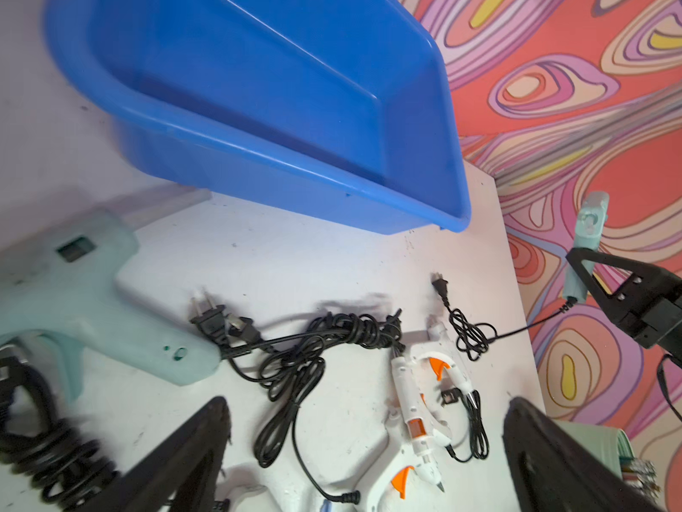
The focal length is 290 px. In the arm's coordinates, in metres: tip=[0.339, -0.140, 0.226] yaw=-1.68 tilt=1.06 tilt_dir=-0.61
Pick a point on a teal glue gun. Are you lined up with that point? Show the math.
Teal glue gun: at (39, 295)
Spot straight below the gripper: (204, 395)
Offset right in the picture ≈ -0.111 m
Offset up in the picture ≈ 0.054 m
Picture right, in the arm's axes = (cos(yaw), sin(yaw)) = (cos(-1.68), sin(-1.68)) = (-0.109, -0.994)
Picture up, in the arm's axes = (-sin(yaw), cos(yaw)) = (0.994, -0.109)
Move = offset right × picture right + offset up × picture up = -0.111 × (-0.109, -0.994) + 0.054 × (0.994, -0.109) = (0.066, 0.104) m
Goal = tip + move = (0.339, -0.140) + (0.066, 0.104) = (0.405, -0.036) m
Length of the move = √(0.066² + 0.104²) = 0.123 m
Lined up (within 0.02 m)? 0.123 ≥ 0.02, so no
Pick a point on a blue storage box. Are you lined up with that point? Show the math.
Blue storage box: at (283, 103)
Spot straight below the gripper: (204, 395)
Offset right in the picture ≈ 0.027 m
Offset up in the picture ≈ 0.328 m
Picture right, in the arm's axes = (cos(yaw), sin(yaw)) = (cos(-1.68), sin(-1.68)) = (-0.109, -0.994)
Picture up, in the arm's axes = (-sin(yaw), cos(yaw)) = (0.994, -0.109)
Move = offset right × picture right + offset up × picture up = 0.027 × (-0.109, -0.994) + 0.328 × (0.994, -0.109) = (0.323, -0.063) m
Goal = tip + move = (0.339, -0.140) + (0.323, -0.063) = (0.662, -0.203) m
Length of the move = √(0.323² + (-0.063)²) = 0.329 m
Lined up (within 0.02 m)? 0.329 ≥ 0.02, so no
